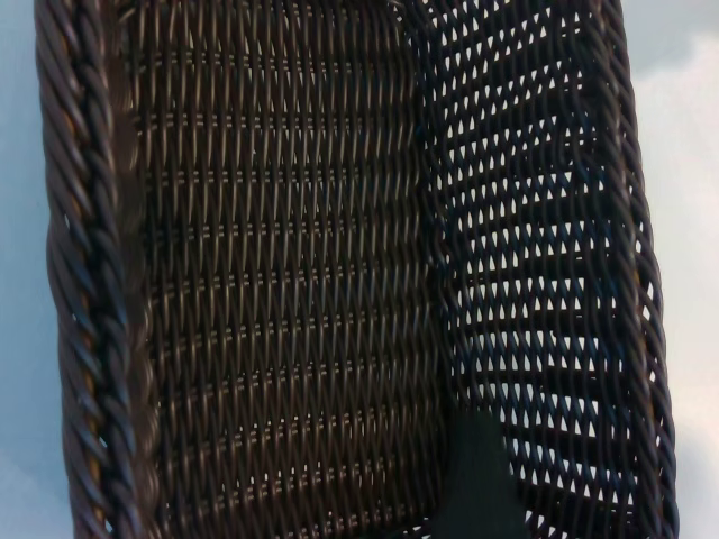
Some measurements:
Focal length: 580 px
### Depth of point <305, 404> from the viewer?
Approx. 24.0 cm

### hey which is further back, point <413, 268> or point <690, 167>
Point <690, 167>

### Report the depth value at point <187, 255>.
Approx. 22.0 cm

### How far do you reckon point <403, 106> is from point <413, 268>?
Approx. 7.5 cm

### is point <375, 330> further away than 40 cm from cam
No

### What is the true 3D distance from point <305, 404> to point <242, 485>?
Approx. 3.8 cm

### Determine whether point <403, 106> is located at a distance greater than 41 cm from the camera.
No

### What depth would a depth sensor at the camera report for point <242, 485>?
Approx. 22.6 cm

